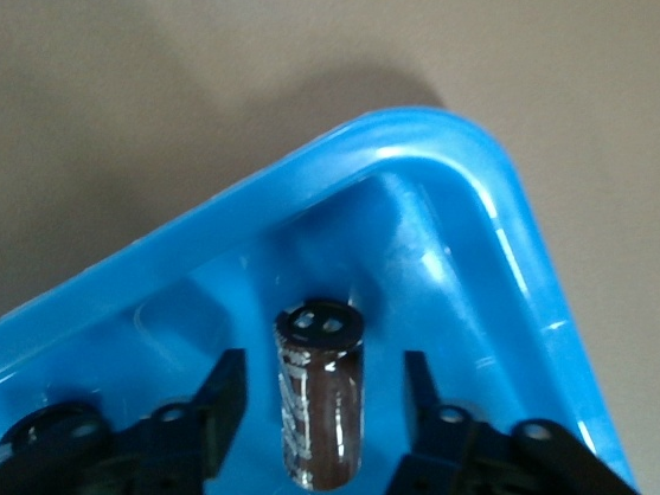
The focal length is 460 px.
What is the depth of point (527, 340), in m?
0.151
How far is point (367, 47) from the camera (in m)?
0.138
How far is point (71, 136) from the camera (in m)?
0.134
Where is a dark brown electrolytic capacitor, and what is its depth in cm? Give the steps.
Location: (318, 400)
Endpoints: (281, 394), (361, 394)
Size in pixels = 361 - 281 = 80 px
True size ≈ 2.7 cm
Distance from the camera = focal length · true size / size in pixels = 460 · 2.7 / 80 = 15.5 cm
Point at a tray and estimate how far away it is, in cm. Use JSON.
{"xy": [361, 152], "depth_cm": 11.5}
